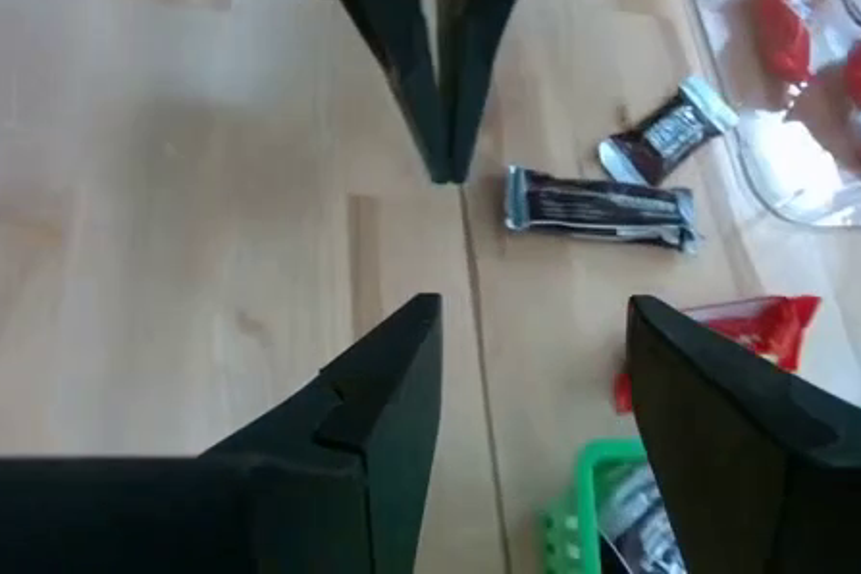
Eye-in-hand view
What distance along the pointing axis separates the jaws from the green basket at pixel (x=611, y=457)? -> Roughly 0.035 m.
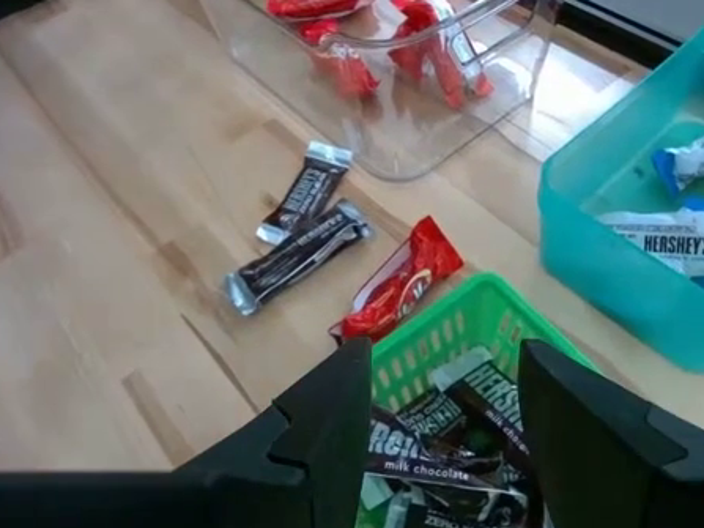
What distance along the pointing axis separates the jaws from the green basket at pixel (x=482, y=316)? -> Roughly 0.120 m.
